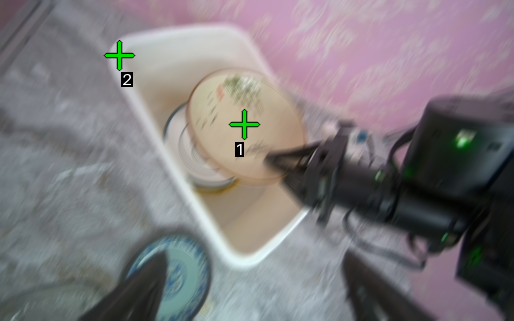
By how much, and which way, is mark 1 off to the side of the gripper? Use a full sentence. The lateral shift required before the jaws line up with mark 1 is 1.3 cm to the left.
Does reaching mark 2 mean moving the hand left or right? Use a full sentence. Horizontally, mark 2 is offset from the gripper to the left.
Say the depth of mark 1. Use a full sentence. Measured from the camera, mark 1 is 28.9 cm away.
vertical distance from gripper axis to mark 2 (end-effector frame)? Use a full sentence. For the arm to point straight at mark 2, its up/down shift in the gripper's own frame is 9.3 cm up.
